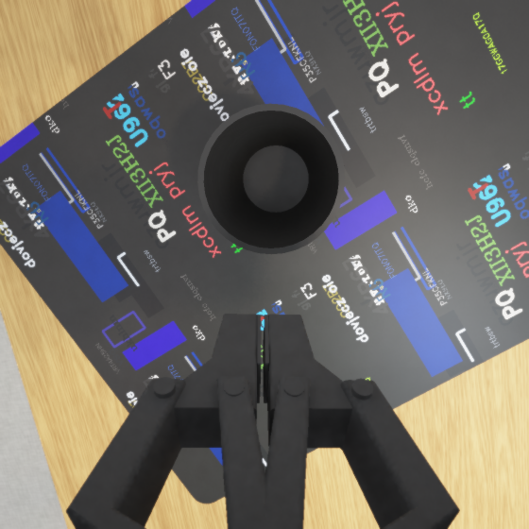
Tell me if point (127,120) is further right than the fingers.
No.
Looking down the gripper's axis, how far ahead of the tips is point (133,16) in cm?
22.7cm.
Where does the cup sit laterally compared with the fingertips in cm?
0.8cm to the right.
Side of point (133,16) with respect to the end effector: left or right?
Left.
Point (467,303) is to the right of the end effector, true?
Yes.
